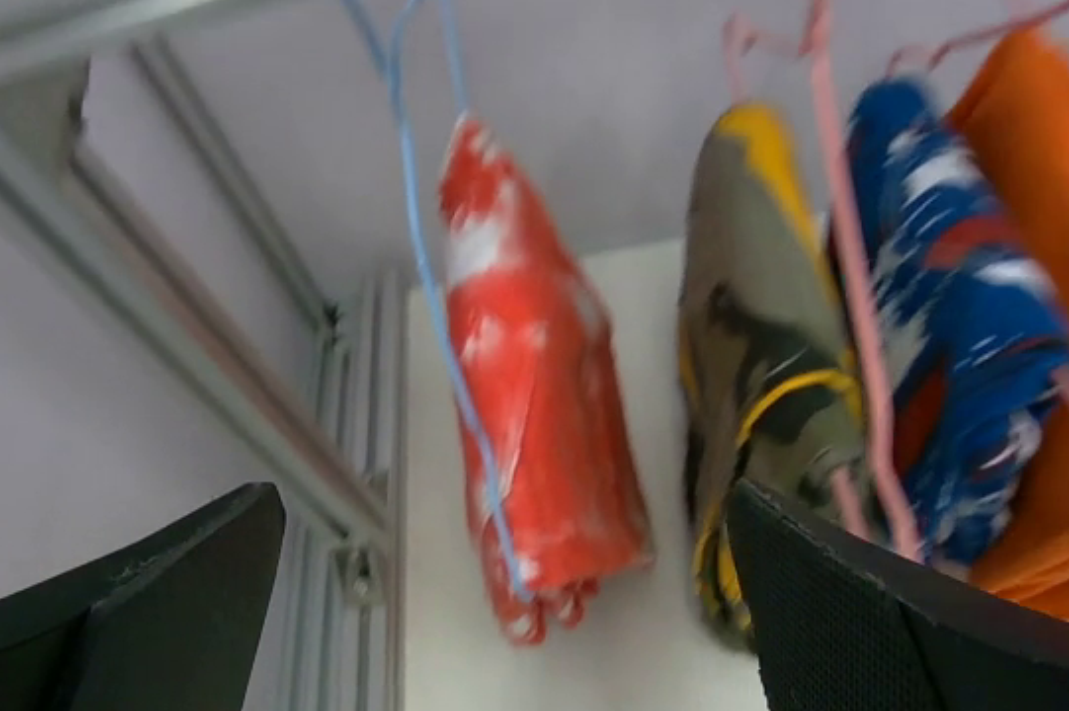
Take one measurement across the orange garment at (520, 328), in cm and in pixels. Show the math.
Physical size ≈ 33.1 cm
Opposite edges: (481, 124), (577, 620)
Apparent size = √((577 − 481)² + (620 − 124)²) = 505 px
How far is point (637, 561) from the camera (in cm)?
45.7
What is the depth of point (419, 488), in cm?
69.8
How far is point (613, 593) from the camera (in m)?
0.602
